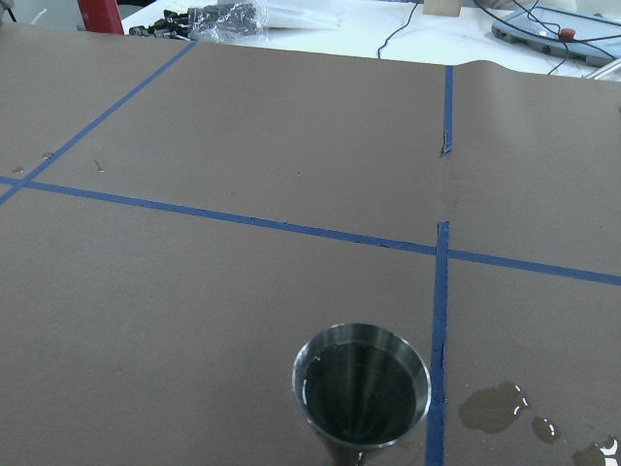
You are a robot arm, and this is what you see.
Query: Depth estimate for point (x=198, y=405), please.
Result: 27.2 centimetres
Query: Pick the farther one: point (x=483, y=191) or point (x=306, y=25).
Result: point (x=306, y=25)
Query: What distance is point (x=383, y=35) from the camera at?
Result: 105.2 centimetres
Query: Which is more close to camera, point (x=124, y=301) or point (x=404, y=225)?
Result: point (x=124, y=301)
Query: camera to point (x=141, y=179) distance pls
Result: 44.7 centimetres
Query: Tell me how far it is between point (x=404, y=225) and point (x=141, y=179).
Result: 26.0 centimetres
